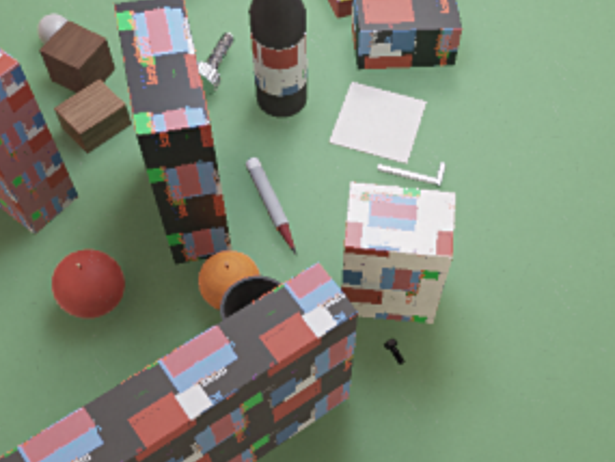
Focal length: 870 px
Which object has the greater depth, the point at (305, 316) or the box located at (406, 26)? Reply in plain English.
The box located at (406, 26) is more distant.
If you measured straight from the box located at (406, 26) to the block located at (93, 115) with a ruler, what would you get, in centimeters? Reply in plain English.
~36.7 centimeters
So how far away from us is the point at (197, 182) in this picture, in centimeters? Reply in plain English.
Its depth is about 81.7 centimeters.
